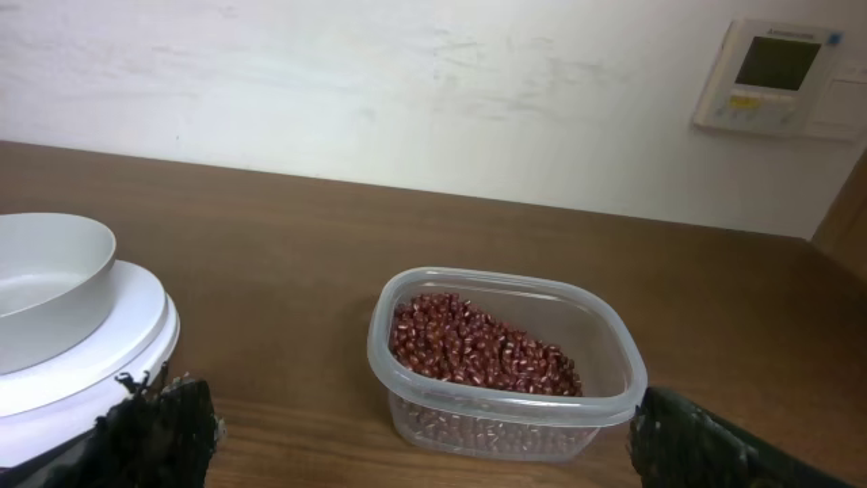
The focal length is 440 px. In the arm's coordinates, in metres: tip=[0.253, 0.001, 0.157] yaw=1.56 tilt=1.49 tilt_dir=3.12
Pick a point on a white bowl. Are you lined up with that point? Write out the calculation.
White bowl: at (58, 246)
Going straight down, the gripper lands: below the image
Gap right in the image ≈ -0.252 m
Gap up in the image ≈ 0.197 m
Image right, in the arm's axes = (cos(yaw), sin(yaw)) = (cos(1.56), sin(1.56)) = (0.011, 1.000)
Image up, in the arm's axes = (-sin(yaw), cos(yaw)) = (-1.000, 0.011)
Move = gap right * image right + gap up * image up = -0.252 * (0.011, 1.000) + 0.197 * (-1.000, 0.011) = (-0.200, -0.250) m
Target = tip + move = (0.253, 0.001) + (-0.200, -0.250) = (0.053, -0.249) m
Length of the move = sqrt((-0.200)^2 + (-0.250)^2) = 0.320 m
Lined up (within 0.02 m)? 0.320 >= 0.02, so no
